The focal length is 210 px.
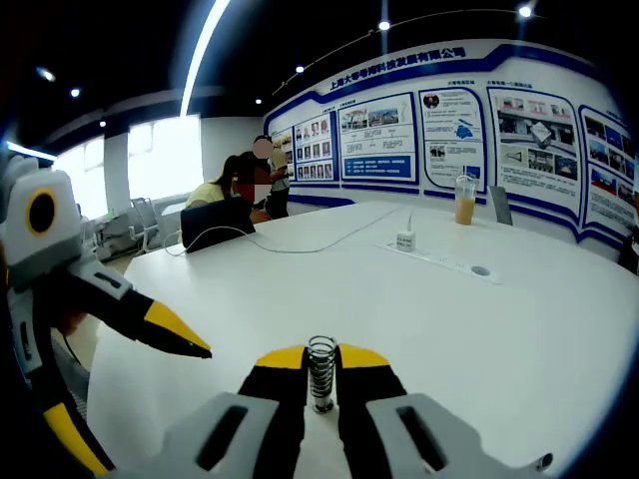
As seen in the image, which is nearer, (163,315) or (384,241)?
(163,315)

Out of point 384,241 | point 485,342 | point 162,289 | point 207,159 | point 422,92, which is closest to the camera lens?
point 485,342

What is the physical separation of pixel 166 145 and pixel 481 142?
5.051 m

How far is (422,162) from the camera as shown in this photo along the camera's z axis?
6.244 feet

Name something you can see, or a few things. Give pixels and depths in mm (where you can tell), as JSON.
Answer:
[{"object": "clear cup", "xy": [465, 205]}, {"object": "spring", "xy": [321, 373], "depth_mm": 105}]

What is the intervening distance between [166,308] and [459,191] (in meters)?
0.800

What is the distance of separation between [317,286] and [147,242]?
2.237m

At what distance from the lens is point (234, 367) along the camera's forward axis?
0.540 ft

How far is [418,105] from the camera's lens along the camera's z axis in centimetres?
166.7

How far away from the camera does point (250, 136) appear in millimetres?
4159

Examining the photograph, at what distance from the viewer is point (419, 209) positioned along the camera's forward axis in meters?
0.908

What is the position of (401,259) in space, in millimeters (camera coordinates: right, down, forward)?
(151, 25, 384)

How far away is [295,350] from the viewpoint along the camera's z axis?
0.094m

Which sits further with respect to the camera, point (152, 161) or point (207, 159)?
point (207, 159)

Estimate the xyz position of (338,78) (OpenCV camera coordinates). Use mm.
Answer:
(224, -2416, 2291)

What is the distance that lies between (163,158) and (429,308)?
4766 millimetres

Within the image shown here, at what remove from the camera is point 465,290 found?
0.260 m

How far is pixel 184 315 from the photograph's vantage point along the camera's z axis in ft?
0.770
